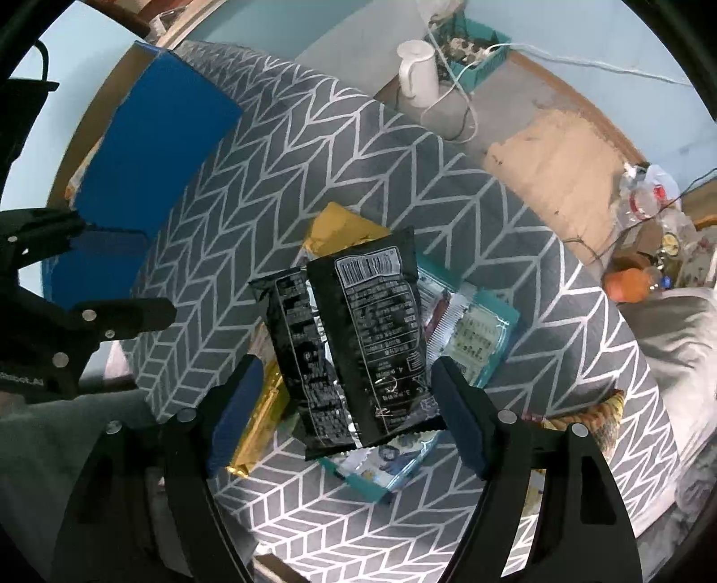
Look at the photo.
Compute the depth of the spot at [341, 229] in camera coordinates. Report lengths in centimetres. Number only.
16.0

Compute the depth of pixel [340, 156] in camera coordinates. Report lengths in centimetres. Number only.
18.1

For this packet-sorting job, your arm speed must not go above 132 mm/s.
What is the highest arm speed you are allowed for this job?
132 mm/s

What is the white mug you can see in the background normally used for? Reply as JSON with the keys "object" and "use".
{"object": "white mug", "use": "holding drinks"}

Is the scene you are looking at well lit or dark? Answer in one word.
Well-lit

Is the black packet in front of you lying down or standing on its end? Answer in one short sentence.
The black packet is lying down on top of other packets.

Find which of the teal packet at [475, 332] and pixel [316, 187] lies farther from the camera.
pixel [316, 187]

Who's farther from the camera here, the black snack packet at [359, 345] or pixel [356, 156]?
pixel [356, 156]

